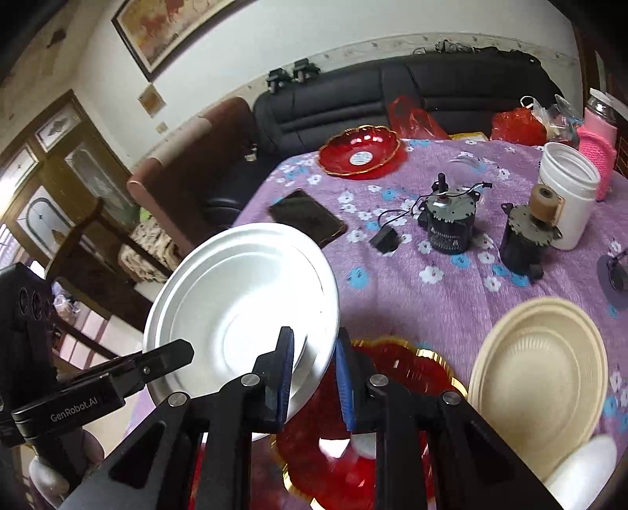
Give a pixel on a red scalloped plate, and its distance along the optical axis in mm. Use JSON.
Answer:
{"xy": [415, 371], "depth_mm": 172}

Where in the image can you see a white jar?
(569, 200)

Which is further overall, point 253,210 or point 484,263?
point 253,210

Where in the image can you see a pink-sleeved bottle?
(597, 145)

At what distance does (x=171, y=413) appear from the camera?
5.6 cm

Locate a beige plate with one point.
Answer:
(538, 373)

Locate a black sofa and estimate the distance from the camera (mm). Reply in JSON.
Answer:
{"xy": [393, 90], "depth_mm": 866}

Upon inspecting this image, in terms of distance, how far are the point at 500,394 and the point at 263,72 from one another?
5.951 feet

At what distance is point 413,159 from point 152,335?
44.5 cm

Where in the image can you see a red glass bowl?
(361,153)

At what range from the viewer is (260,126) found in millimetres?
1262

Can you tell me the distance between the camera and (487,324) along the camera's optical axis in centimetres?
18.0

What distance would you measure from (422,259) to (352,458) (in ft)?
0.713

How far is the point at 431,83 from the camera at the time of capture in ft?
2.533

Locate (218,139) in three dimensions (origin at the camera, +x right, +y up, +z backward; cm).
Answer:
(-55.6, 79.6, -122.7)

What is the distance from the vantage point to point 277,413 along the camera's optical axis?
66mm

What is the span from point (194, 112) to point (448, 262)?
2.169 metres

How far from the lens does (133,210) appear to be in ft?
8.028

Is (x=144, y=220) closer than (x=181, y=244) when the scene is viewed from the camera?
No

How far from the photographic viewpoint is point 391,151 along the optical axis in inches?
14.83

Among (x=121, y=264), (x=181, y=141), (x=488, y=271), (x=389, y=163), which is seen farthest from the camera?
(x=121, y=264)

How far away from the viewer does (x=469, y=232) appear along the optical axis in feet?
0.712

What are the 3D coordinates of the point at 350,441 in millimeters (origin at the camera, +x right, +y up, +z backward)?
(36, -150, -172)
